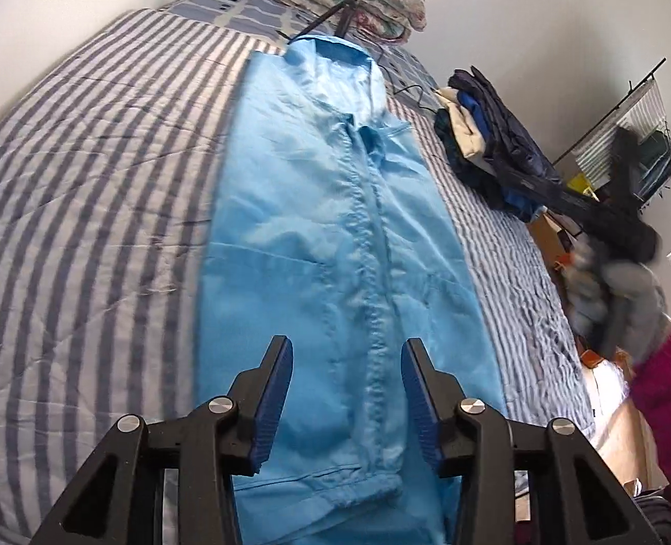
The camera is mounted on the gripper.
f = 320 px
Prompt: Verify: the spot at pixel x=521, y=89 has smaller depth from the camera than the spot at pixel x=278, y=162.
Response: no

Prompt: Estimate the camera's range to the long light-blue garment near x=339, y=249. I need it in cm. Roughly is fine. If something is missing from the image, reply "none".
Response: about 30 cm

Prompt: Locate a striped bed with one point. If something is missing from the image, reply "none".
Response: x=77, y=228

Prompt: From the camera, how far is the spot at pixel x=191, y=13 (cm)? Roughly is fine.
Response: about 53 cm

